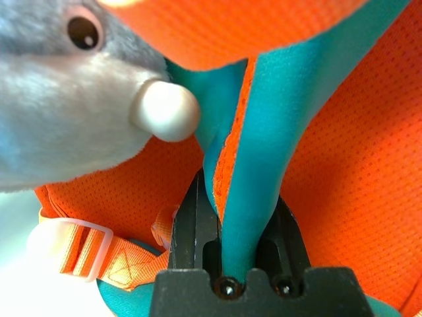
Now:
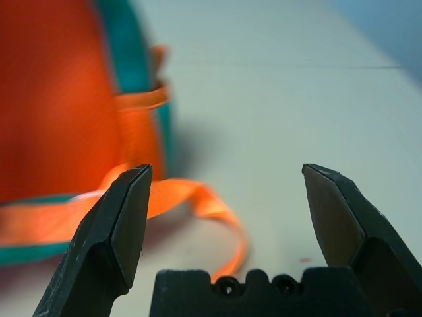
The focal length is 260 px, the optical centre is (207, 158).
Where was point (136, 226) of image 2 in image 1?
on the gripper
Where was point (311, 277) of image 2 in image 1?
on the gripper
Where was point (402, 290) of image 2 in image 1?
on the gripper
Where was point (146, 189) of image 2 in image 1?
on the gripper
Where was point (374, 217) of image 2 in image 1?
on the gripper
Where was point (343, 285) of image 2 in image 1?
on the gripper
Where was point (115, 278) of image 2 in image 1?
on the gripper
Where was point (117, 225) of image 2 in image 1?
on the gripper
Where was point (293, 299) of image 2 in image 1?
on the gripper
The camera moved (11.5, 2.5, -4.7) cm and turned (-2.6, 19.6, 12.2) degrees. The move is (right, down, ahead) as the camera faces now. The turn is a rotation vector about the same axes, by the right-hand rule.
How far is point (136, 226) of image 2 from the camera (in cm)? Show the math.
Match in image 1: it moves with the camera, so can't triangulate
Depth by eye ≈ 9.9 cm
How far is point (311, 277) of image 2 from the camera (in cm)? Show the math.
Match in image 1: it moves with the camera, so can't triangulate
Depth by eye ≈ 6.3 cm
